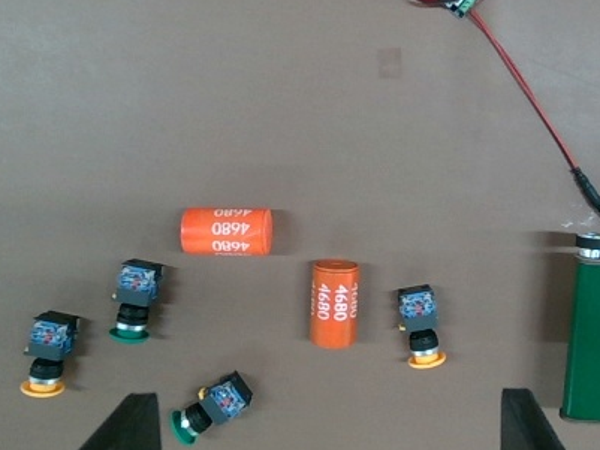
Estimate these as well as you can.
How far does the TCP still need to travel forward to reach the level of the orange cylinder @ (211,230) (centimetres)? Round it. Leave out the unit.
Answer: 38
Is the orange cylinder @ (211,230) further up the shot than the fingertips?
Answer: yes
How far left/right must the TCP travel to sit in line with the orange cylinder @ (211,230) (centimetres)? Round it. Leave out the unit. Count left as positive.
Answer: +14
